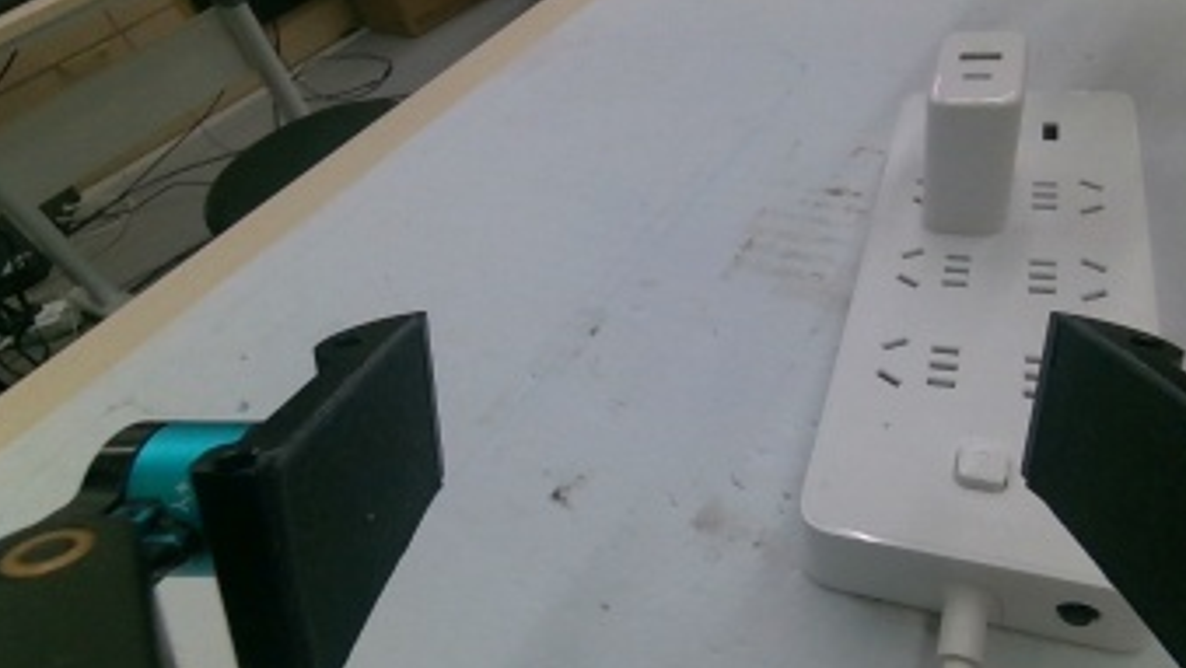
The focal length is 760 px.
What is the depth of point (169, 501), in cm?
7.4
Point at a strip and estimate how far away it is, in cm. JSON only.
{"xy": [991, 382], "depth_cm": 21.1}
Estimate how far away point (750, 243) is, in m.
0.321
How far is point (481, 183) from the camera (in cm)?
40.0
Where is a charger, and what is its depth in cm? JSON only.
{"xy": [974, 134], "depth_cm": 22.9}
